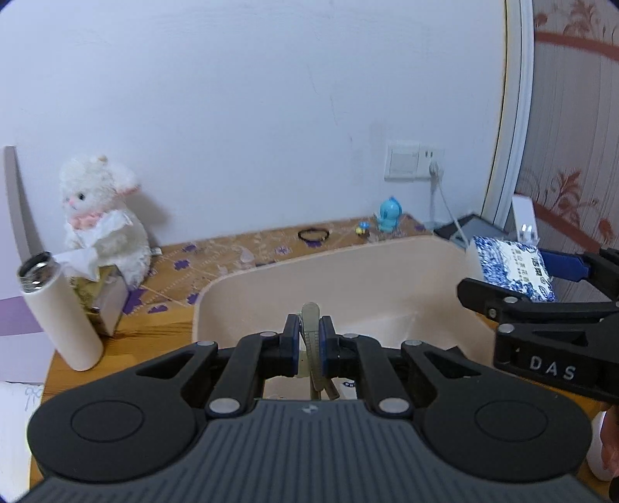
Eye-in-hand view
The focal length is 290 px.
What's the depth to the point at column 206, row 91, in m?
About 0.413 m from the camera.
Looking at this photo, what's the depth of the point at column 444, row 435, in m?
I'd estimate 0.046 m.
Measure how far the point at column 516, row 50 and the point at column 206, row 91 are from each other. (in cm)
Close to 81.8 cm.
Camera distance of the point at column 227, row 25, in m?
It's roughly 0.359 m from the lens.
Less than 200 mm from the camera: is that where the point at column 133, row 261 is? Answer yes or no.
no
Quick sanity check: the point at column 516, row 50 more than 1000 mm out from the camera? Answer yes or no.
no
